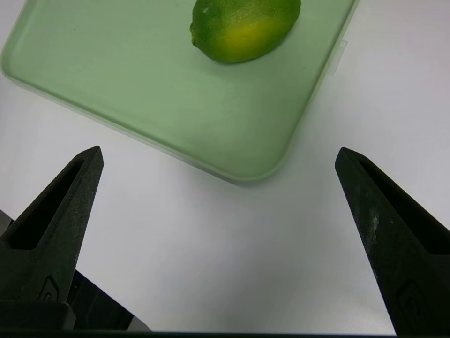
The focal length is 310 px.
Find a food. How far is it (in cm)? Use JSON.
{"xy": [240, 28], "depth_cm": 22.0}
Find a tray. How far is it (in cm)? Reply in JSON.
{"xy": [102, 53], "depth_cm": 33.5}
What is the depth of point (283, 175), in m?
0.24
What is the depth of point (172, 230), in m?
0.27
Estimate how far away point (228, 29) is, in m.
0.22
